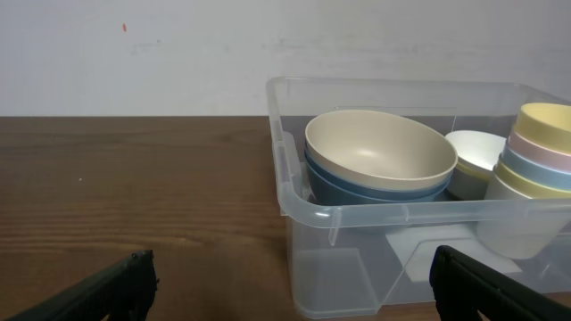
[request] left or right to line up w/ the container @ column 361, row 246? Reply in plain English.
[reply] Aligning the TCP with the container @ column 361, row 246 requires a shift to the right.
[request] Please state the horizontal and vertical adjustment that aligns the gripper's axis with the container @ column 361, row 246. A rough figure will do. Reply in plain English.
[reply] The sideways and vertical offset from the gripper's axis to the container @ column 361, row 246 is 0.05 m right and 0.06 m down.
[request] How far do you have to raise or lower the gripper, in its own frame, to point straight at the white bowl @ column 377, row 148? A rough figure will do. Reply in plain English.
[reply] The TCP, moving up or down in the gripper's own frame to center on the white bowl @ column 377, row 148, needs to go 0.09 m down.
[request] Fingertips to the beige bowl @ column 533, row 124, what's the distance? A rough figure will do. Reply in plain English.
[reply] From the end effector fingertips to the beige bowl @ column 533, row 124 it is 0.26 m.
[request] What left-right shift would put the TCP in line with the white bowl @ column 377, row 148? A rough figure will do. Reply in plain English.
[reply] Laterally, the white bowl @ column 377, row 148 lies away from the gripper tips by 0.12 m right.
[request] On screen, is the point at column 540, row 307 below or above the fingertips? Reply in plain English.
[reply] In the photo, the point at column 540, row 307 is below the fingertips.
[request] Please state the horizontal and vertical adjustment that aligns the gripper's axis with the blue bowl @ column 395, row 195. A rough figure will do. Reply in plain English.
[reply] The in-plane displacement from the gripper axis to the blue bowl @ column 395, row 195 amounts to 0.10 m right and 0.08 m down.
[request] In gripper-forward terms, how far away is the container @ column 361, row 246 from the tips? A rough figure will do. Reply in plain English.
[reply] In the pointing direction, the distance still to close between the jaws and the container @ column 361, row 246 is 0.08 m.
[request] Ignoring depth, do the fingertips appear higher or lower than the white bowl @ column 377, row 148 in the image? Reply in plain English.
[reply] The fingertips are lower in the image.
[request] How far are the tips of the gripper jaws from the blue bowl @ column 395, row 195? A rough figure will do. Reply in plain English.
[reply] Distance from the claw tips to the blue bowl @ column 395, row 195 is estimated at 0.20 m.
